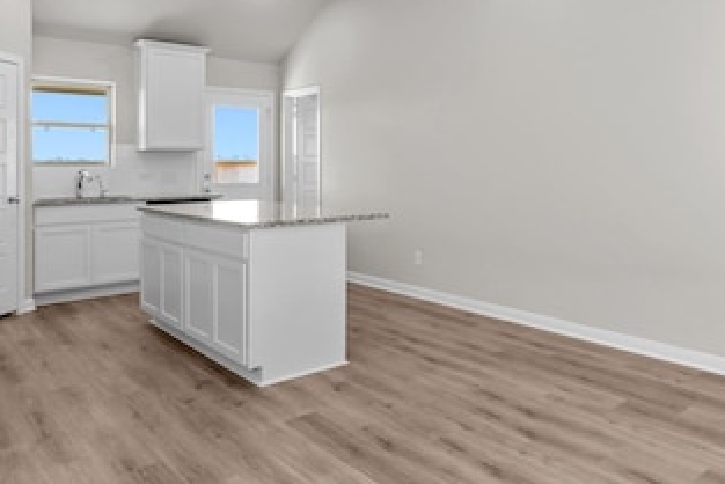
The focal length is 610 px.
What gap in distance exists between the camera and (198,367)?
404 cm

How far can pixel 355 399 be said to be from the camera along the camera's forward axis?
3372mm

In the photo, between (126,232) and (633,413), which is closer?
(633,413)

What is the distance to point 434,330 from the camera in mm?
4641

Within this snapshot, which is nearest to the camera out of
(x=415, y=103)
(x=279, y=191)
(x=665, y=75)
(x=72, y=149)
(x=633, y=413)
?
(x=633, y=413)

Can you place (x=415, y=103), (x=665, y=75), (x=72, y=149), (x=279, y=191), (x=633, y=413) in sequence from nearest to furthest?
(x=633, y=413) < (x=665, y=75) < (x=415, y=103) < (x=72, y=149) < (x=279, y=191)

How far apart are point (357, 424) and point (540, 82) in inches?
111

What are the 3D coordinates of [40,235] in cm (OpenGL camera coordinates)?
(-278, 11, -583)

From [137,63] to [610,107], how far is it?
507 centimetres

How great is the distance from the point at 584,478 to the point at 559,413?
0.64 m

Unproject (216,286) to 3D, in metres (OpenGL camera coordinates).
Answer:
(-0.84, -0.24, -3.85)

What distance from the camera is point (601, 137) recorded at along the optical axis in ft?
13.1

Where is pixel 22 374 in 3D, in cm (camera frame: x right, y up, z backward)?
(-198, -76, -404)

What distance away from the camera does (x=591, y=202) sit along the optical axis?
4099 millimetres

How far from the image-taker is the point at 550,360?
3847 mm

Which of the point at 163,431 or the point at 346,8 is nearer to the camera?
the point at 163,431

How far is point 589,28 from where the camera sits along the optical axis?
13.1ft

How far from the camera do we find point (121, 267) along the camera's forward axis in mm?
6296

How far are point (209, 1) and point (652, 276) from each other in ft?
16.8

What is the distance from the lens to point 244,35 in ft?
23.3

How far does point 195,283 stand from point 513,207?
239 centimetres

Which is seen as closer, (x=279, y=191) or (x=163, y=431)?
(x=163, y=431)

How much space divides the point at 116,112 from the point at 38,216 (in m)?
1.54
